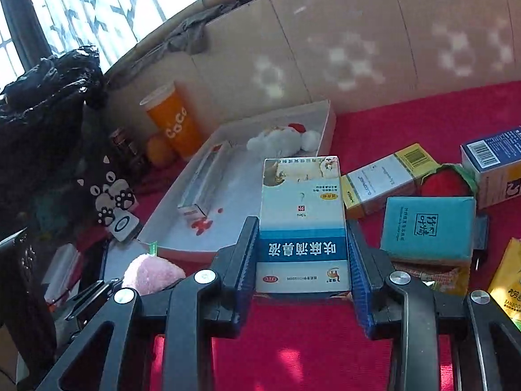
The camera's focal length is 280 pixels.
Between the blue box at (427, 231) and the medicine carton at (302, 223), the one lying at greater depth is the blue box.
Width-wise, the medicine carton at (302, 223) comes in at 3.5 centimetres.
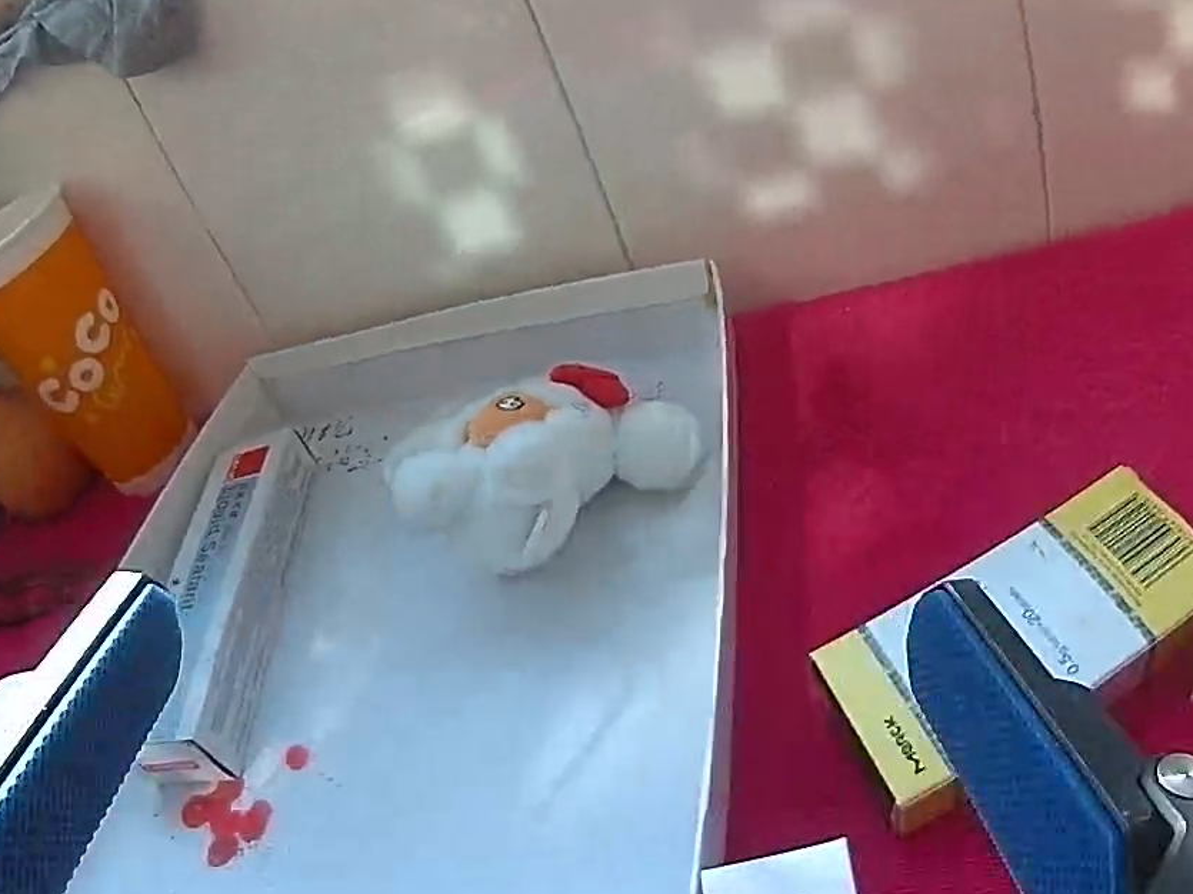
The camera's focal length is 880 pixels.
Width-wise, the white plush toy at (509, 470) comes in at 5.4 centimetres.
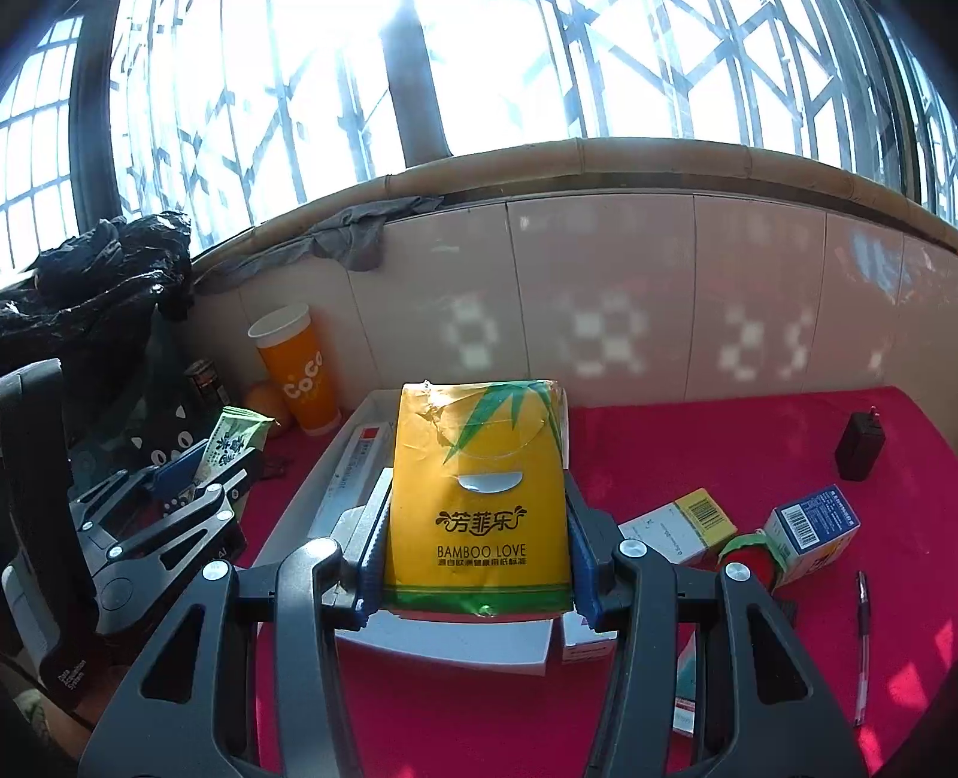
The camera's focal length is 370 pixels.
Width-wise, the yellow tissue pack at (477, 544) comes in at 4.7 centimetres.
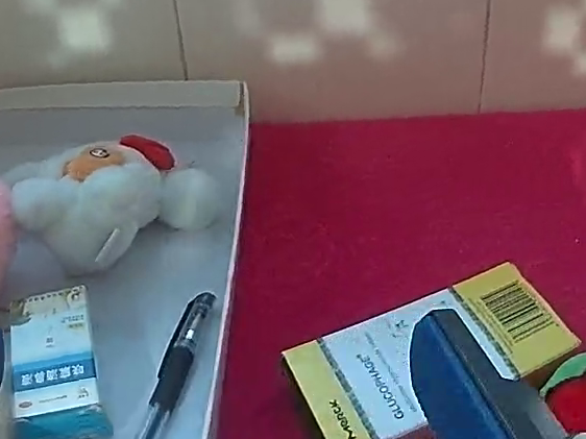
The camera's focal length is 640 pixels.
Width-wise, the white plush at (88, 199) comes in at 5.3 centimetres.
